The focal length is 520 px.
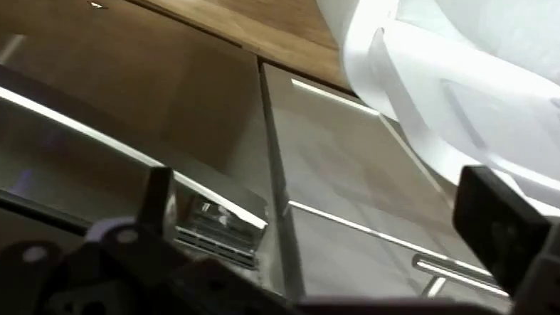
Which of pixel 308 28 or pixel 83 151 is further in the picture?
pixel 308 28

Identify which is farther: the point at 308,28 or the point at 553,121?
the point at 308,28

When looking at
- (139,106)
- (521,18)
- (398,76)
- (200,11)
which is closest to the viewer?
(398,76)

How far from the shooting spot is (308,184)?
0.554m

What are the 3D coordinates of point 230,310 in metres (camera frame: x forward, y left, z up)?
(0.086, 0.008, -0.025)

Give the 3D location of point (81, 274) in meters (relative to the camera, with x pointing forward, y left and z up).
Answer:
(0.108, 0.042, -0.025)

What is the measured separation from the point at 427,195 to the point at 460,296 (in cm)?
24.2

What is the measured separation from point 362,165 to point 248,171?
8.36 inches

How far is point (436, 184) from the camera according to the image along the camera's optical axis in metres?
0.752

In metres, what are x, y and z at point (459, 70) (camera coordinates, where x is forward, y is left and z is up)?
(0.611, -0.199, 0.099)

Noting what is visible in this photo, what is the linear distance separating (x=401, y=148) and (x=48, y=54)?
548 mm

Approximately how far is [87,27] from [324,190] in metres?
0.435

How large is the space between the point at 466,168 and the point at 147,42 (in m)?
0.701

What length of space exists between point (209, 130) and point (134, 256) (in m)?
0.484

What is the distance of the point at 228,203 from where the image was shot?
363 millimetres

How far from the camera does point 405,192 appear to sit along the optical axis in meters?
0.660

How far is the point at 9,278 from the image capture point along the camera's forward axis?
9.6 centimetres

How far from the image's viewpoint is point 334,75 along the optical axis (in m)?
1.180

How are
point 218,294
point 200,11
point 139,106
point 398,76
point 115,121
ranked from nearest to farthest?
point 218,294
point 115,121
point 398,76
point 139,106
point 200,11

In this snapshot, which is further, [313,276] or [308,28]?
[308,28]

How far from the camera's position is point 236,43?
45.08 inches

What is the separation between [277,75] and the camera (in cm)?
99.1

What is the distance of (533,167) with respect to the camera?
1.540 feet
